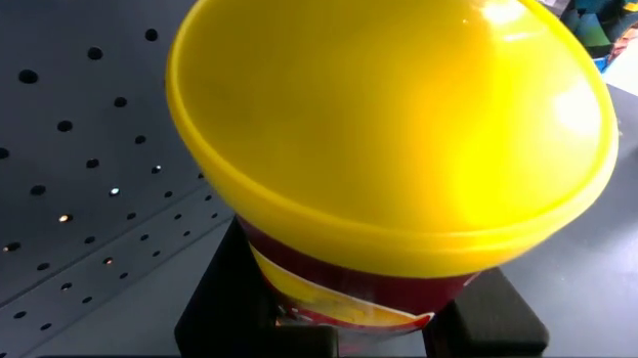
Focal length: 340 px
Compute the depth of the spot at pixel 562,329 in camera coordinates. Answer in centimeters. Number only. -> 22.3
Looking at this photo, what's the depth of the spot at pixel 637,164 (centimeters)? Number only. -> 33.3
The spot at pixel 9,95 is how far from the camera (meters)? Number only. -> 0.139
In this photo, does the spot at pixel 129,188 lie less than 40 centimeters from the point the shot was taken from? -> Yes
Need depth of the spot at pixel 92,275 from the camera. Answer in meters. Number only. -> 0.213
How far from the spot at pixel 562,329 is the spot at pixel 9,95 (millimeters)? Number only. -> 336
